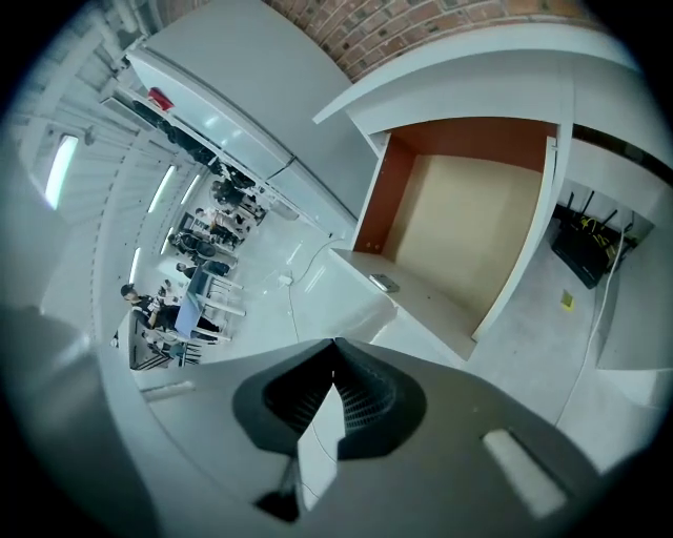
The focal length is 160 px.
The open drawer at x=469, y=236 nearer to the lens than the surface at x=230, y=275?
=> Yep
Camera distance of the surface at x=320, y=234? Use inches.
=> Approximately 57.5 inches.
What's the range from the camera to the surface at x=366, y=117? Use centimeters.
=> About 21.8 centimeters from the camera.
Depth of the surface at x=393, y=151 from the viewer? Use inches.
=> That's 11.2 inches.
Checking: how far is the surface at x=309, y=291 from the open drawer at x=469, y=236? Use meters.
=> Best guess: 1.100 meters.
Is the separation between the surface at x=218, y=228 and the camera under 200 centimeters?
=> Nope
